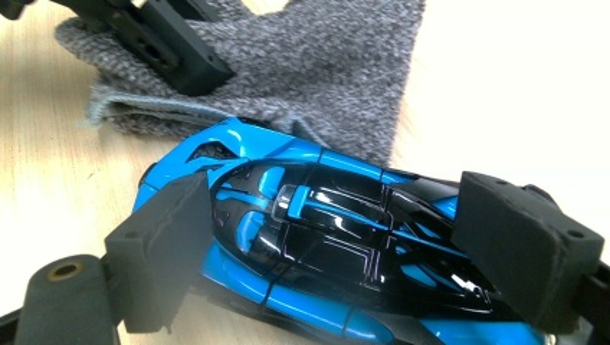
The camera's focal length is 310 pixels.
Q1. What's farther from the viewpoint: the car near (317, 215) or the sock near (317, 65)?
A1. sock

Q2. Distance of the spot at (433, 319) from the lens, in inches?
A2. 3.5

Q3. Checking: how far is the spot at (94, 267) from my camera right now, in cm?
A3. 5.9

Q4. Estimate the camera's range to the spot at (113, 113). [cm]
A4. 14.2

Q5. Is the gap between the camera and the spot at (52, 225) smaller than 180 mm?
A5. yes

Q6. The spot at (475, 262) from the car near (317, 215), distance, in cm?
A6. 4.5

